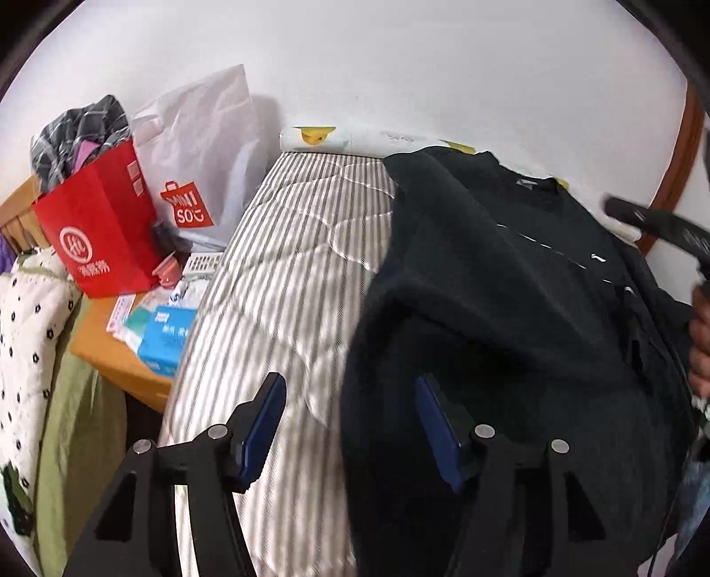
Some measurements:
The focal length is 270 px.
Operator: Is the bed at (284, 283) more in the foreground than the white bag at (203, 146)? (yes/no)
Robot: yes
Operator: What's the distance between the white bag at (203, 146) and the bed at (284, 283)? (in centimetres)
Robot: 28.0 centimeters
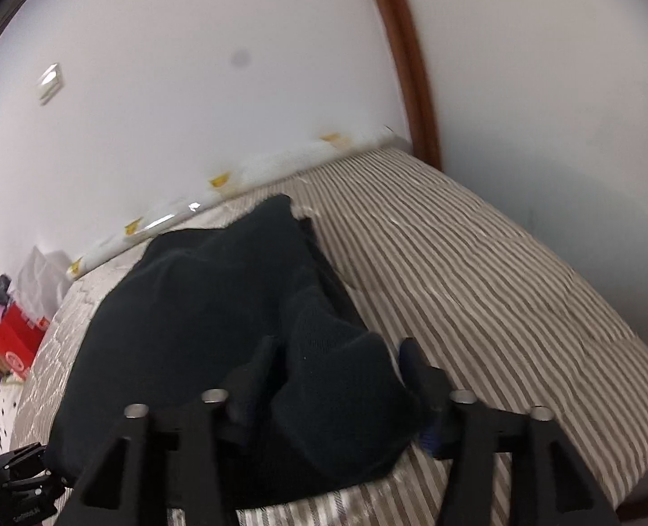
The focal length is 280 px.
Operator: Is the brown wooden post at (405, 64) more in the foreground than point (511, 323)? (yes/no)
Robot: no
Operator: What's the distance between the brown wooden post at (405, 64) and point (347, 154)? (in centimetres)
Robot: 23.7 centimeters
